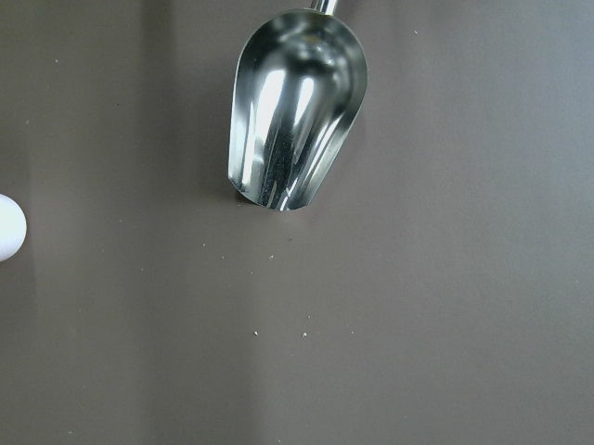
- Let me know the depth of the point at 116,360. Measure in inches. Digits only.
= 13.7
- How far from the point at 549,181 is the point at 342,182 (inches)? Digits only.
= 6.6
- Need depth of the point at 480,92 from the camera. Measure in inches. Digits only.
= 13.8
- What's the camera depth reading for the point at 561,260 (inches)? Digits only.
= 13.5
- What's the depth to the point at 204,70 (inches)? Digits only.
= 14.0
